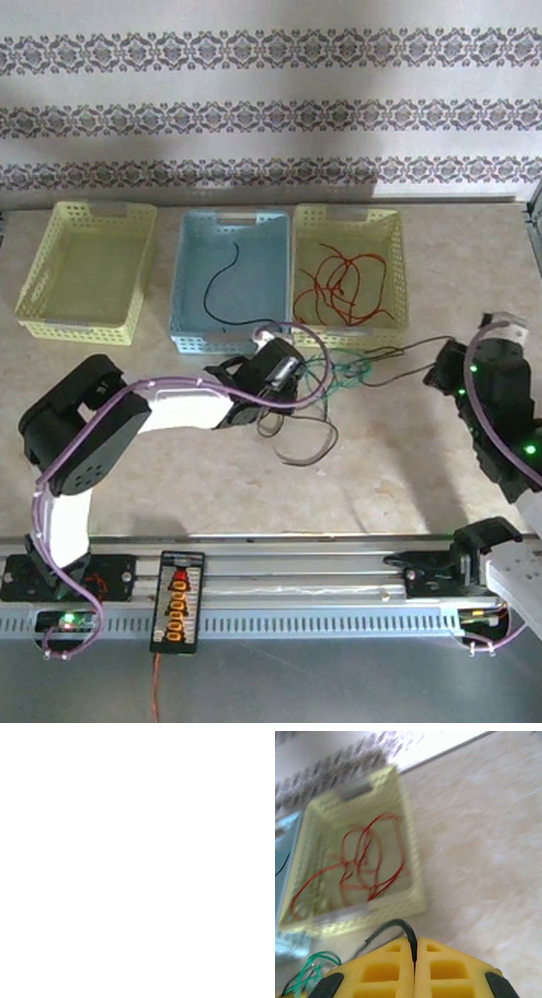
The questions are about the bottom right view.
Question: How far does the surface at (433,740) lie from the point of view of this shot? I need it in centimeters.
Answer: roughly 52.2 cm

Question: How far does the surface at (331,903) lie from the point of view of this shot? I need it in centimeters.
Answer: roughly 39.7 cm

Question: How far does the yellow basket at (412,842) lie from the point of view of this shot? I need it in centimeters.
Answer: roughly 29.7 cm

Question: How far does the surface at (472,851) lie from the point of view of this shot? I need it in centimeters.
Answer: roughly 35.1 cm

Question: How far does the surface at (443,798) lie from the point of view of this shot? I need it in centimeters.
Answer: roughly 44.6 cm

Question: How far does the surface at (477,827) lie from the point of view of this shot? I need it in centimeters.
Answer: roughly 37.4 cm

